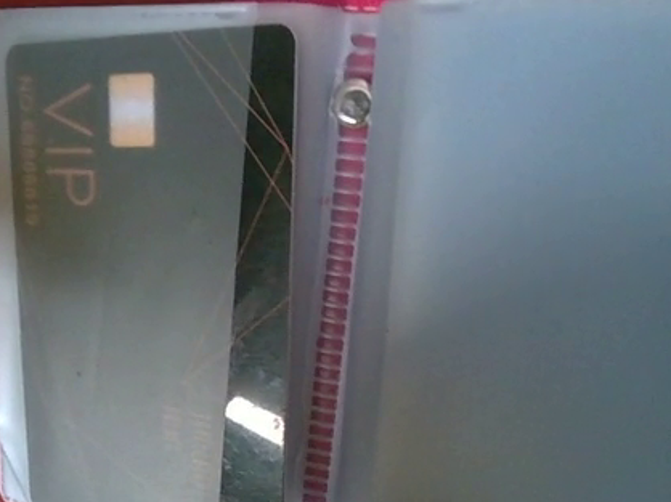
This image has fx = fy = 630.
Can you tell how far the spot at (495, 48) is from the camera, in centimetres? Approx. 8.1 cm.
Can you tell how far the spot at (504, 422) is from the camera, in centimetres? Approx. 8.6 cm.
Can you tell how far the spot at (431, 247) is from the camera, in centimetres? Approx. 8.7 cm.
